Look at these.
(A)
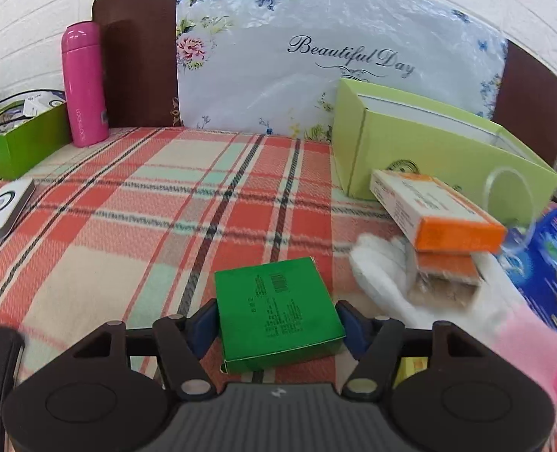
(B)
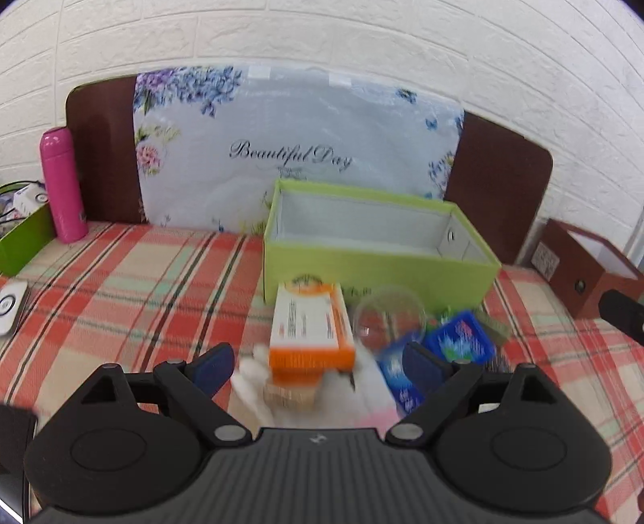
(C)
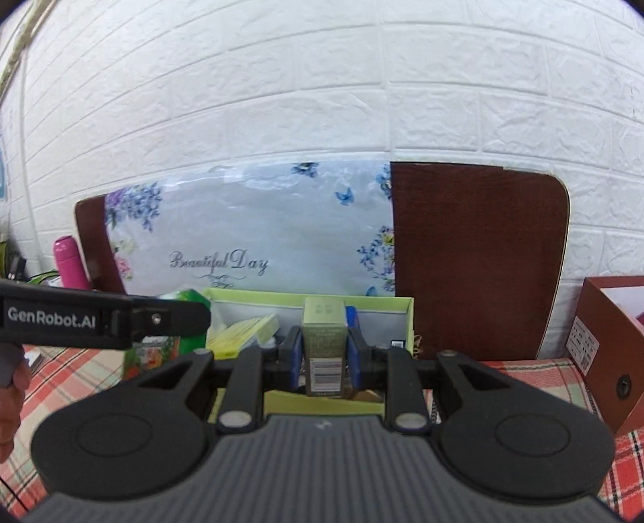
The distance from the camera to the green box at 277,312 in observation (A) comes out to 12.9 cm.
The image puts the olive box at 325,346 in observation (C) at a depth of 12.8 cm.
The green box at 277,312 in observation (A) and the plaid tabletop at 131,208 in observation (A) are 16.9 cm apart.
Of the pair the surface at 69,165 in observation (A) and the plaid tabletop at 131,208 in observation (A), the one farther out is the surface at 69,165 in observation (A).
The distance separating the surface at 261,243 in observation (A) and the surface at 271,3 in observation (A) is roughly 30.8 cm.
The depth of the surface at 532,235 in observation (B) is 49.9 cm.
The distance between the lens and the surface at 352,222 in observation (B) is 44.6 cm.
